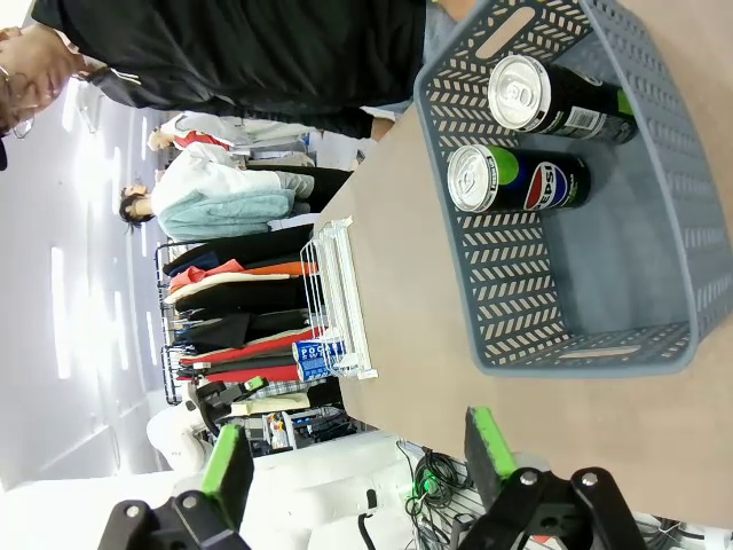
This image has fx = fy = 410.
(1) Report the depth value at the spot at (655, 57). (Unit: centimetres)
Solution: around 23.7 cm
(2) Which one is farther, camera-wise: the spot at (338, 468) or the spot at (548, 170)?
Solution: the spot at (338, 468)
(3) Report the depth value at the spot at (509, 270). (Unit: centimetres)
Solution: around 39.5 cm
